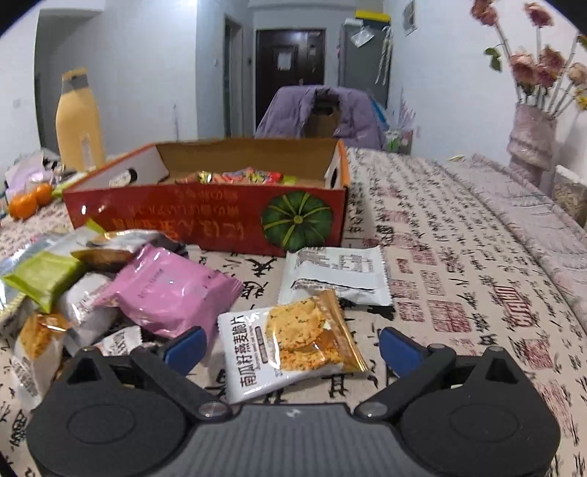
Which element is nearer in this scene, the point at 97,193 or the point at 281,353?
the point at 281,353

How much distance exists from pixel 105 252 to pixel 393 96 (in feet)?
9.310

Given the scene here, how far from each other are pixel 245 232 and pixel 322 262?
71mm

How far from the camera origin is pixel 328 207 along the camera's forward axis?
0.207 m

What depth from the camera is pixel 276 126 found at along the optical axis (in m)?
1.113

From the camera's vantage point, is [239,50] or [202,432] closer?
[202,432]

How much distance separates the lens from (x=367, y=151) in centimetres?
63.8

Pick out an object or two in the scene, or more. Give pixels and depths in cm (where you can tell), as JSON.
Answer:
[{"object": "white cracker pack", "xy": [290, 344], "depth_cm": 15.0}, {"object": "pink pack", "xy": [165, 289], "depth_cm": 16.2}, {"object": "worktop", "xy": [459, 257], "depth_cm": 25.2}, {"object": "red box", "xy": [205, 217], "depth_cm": 22.5}, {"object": "green pack", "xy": [44, 279]}]

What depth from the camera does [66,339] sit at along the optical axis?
121 millimetres

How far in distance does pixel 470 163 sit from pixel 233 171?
642 mm

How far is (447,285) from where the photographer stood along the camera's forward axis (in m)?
0.215

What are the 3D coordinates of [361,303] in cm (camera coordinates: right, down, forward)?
(4.7, 2.7, 18.7)

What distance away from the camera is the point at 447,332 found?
17.2cm

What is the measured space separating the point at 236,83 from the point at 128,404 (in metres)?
4.201

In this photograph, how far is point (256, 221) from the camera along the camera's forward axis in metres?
0.222

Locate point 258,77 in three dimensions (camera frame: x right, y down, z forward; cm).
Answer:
(-60.8, -316.9, 381.0)

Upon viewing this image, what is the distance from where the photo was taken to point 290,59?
3593 mm

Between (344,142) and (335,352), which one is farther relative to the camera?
(344,142)
